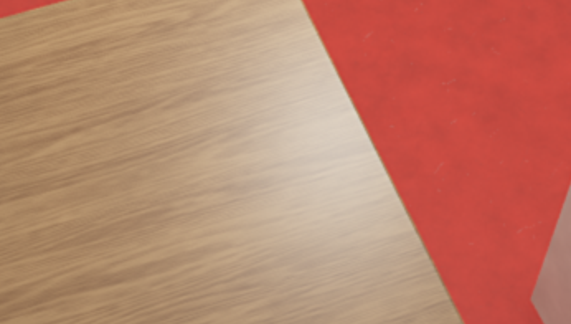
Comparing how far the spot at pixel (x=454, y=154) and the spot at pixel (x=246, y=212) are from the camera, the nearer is the spot at pixel (x=246, y=212).
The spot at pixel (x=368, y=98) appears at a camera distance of 1.60 m.
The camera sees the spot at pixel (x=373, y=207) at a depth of 0.52 m.
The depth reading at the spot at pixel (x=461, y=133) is 1.54 m.
